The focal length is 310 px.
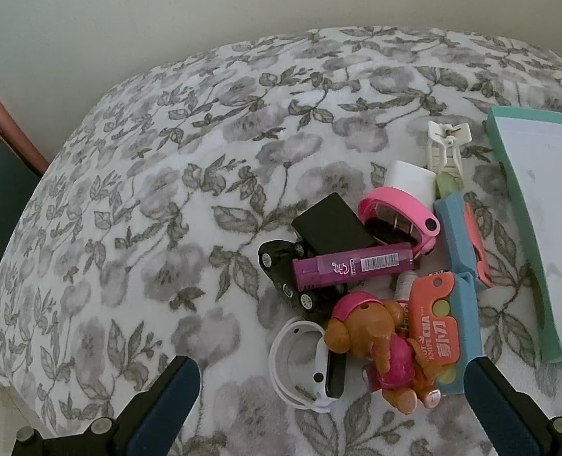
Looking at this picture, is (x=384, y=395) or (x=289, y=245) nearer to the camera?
(x=384, y=395)

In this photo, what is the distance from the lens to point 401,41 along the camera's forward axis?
39.6 centimetres

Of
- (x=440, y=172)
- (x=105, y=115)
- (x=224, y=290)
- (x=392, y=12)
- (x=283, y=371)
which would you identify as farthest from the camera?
(x=105, y=115)

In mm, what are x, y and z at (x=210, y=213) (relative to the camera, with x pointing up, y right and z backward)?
(15, -71, -307)

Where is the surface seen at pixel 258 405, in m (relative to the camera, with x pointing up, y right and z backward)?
(-0.122, -0.019, -0.194)

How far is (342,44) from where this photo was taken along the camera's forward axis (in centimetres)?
43.1

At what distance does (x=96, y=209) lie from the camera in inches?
15.59

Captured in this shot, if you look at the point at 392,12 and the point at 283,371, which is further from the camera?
the point at 392,12

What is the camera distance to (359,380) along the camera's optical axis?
0.601 ft

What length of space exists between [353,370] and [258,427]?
0.079 metres

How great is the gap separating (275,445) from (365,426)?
0.063m

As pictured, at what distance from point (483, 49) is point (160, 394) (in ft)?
1.741

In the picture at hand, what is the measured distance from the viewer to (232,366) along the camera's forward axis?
216mm

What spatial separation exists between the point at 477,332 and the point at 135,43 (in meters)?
0.860

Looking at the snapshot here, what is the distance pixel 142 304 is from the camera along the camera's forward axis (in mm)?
277

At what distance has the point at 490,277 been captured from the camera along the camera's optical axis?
0.577 ft

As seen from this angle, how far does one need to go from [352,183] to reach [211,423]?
0.752ft

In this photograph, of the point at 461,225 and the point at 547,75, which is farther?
the point at 547,75

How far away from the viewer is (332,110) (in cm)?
33.6

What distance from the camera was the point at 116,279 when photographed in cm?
30.7

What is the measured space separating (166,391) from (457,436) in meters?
0.175

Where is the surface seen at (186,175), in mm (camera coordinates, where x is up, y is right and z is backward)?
(63, -110, -351)

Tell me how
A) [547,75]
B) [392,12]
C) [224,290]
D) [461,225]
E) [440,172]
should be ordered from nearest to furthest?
[461,225]
[440,172]
[224,290]
[547,75]
[392,12]
